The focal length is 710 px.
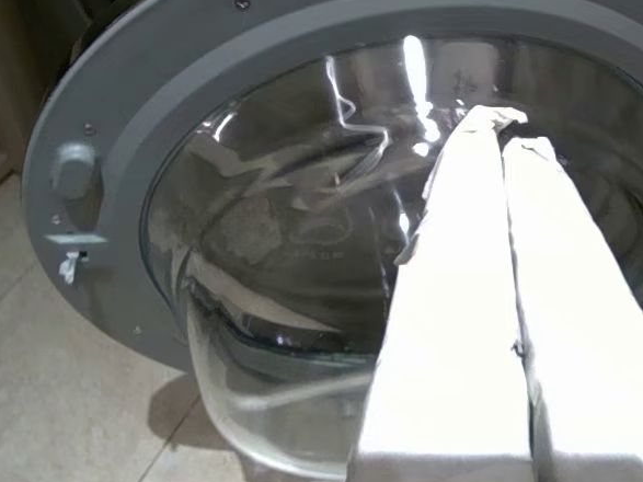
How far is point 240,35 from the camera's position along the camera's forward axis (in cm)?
36.1

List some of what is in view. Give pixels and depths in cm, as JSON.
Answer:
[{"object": "open door", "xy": [390, 6], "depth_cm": 34.8}]

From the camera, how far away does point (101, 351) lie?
1.145 m

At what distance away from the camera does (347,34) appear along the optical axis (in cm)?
35.9

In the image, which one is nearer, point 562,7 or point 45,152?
point 562,7

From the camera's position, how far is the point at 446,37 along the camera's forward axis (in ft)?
1.196

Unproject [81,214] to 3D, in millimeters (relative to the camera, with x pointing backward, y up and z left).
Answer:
(-459, 17, 142)

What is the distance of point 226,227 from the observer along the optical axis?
0.428m

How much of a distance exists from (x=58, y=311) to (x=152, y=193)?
0.798 meters

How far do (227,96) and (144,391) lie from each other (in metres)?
0.808

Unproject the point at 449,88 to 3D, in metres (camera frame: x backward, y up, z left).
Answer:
(-0.375, 0.082, -0.068)

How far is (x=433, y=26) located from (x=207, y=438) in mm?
840

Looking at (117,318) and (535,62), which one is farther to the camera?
(117,318)

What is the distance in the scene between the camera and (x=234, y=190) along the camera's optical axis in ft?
1.361

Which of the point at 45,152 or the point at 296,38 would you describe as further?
the point at 45,152

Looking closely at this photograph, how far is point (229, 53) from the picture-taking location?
36.8cm

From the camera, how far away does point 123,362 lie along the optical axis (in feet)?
3.726

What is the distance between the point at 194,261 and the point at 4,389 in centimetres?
78.1
